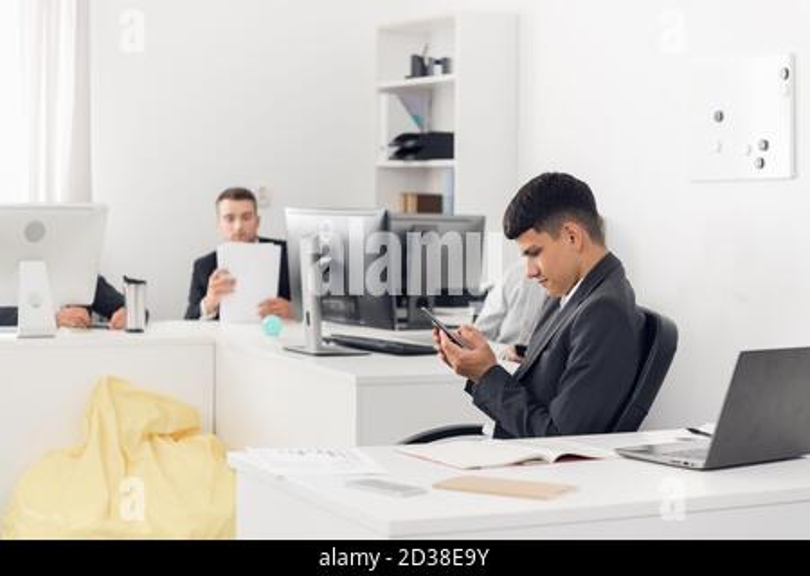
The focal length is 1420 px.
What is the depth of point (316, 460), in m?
2.717
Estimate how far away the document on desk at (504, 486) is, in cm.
246.1
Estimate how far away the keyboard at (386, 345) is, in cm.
470.3
